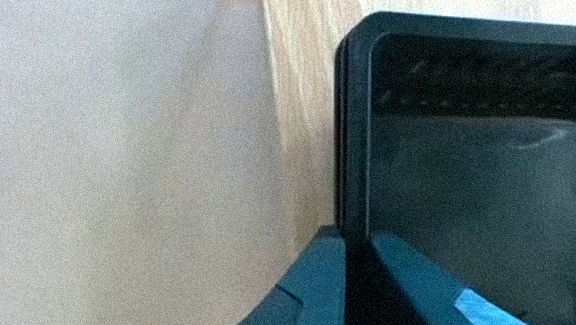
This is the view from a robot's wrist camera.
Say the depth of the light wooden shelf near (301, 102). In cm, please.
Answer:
Approximately 16.7 centimetres.
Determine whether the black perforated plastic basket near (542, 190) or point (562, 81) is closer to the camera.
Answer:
Point (562, 81) sits closer.
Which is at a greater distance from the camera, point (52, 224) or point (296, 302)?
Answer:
Point (52, 224) is deeper.
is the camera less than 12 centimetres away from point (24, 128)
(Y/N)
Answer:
N
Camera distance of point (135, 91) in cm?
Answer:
19.9 centimetres.
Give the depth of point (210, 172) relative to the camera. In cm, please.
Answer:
Its depth is about 20.3 centimetres.
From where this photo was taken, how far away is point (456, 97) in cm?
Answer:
That's 14.7 centimetres.
